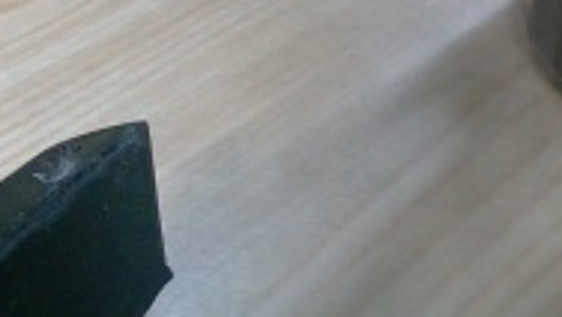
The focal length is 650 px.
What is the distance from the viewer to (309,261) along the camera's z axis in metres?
0.136

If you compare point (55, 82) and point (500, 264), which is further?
point (55, 82)

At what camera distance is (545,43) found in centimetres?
14.4

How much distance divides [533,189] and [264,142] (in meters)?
0.060

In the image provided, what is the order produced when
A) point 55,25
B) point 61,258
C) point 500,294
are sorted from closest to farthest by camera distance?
point 61,258 → point 500,294 → point 55,25

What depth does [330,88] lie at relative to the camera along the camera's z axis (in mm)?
153

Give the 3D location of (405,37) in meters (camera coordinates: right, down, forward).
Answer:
(0.030, -0.030, 0.155)

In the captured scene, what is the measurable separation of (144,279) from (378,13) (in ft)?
0.318

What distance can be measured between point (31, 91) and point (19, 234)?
0.104 metres

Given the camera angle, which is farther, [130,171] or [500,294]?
[500,294]

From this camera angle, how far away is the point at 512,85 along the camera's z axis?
5.71 inches

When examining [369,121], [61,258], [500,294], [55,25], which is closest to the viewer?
[61,258]

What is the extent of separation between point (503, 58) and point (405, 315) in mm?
66

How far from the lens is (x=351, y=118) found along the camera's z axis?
0.148 metres

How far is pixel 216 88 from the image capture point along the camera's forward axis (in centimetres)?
15.8

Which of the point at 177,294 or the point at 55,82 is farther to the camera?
the point at 55,82

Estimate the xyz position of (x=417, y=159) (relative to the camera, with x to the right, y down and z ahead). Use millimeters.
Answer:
(30, 0, 141)

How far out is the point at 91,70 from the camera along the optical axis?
0.542 feet

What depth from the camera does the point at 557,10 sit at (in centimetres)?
13.9

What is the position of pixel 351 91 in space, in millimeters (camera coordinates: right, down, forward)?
(17, -16, 151)

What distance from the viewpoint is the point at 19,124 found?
6.36 inches

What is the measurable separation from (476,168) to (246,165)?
51 millimetres
